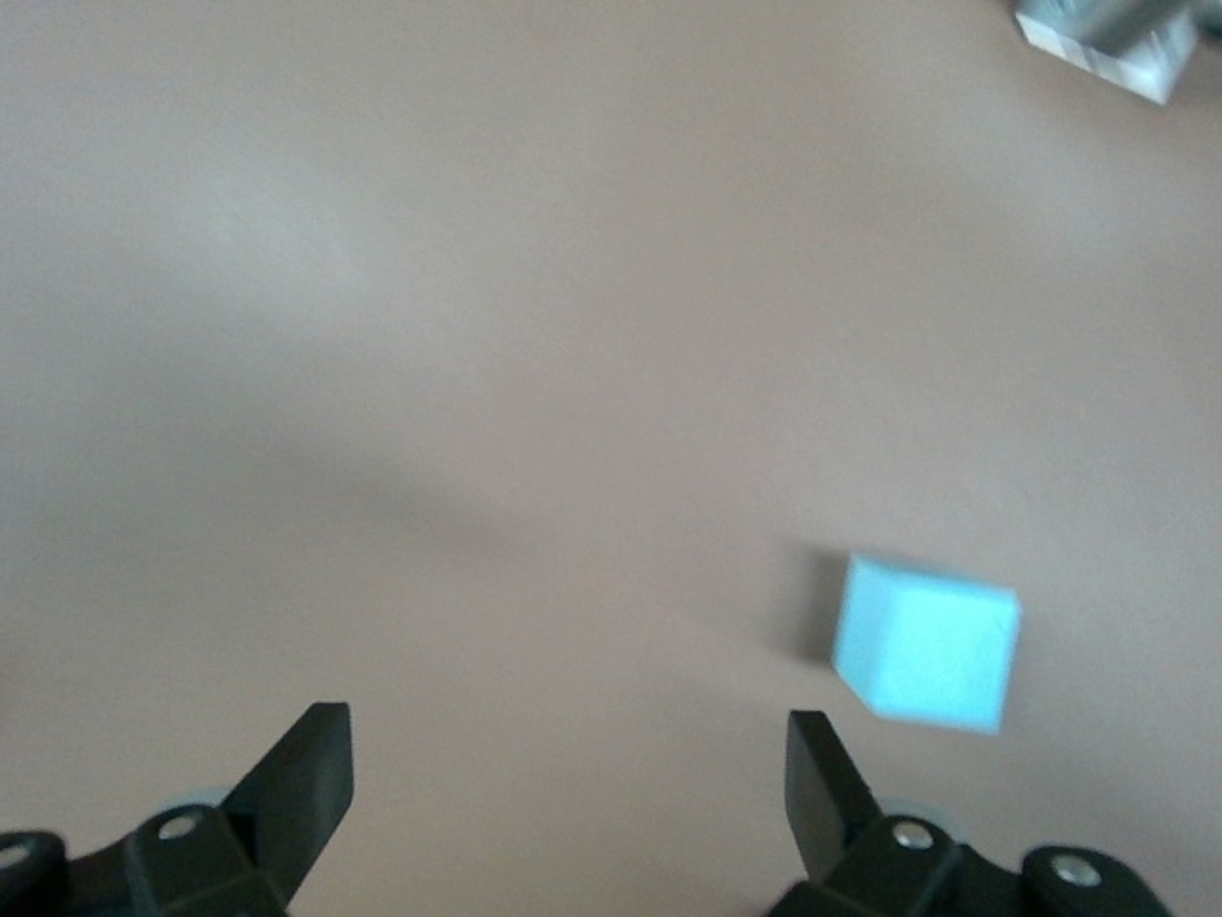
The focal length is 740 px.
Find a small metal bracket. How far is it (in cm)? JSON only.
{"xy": [1108, 39], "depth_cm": 36.6}
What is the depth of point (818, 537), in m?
0.392
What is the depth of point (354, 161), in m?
0.391
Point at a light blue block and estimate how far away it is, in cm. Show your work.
Pixel: (930, 644)
Edges: (834, 629), (1012, 665)
Size in the image = sqrt((1012 - 834)**2 + (665 - 629)**2) = 182 px
Actual size ~ 8.6 cm
Depth = focal length * actual size / size in the image = 740 * 8.6 / 182 = 35.0 cm
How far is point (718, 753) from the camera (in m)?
0.397
